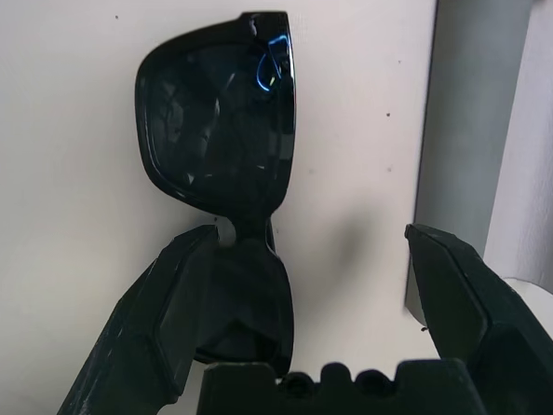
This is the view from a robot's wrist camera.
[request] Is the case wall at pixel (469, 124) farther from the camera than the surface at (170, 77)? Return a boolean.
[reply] True
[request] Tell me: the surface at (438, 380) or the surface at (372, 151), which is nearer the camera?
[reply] surface at (438, 380)
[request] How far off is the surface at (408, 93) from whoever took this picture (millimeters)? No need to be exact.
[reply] 163
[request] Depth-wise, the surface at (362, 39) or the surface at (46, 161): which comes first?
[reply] surface at (46, 161)
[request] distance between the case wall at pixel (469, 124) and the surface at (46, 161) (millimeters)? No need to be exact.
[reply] 162
